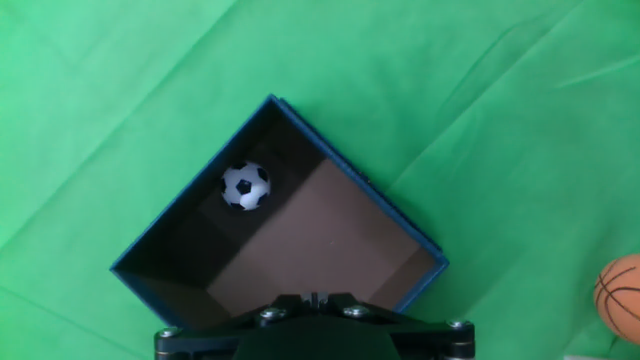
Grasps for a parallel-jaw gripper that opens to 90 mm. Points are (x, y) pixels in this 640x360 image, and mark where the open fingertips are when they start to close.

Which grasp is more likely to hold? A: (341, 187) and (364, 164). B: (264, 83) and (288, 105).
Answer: A

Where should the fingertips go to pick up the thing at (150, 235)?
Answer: [[171, 186], [244, 231]]

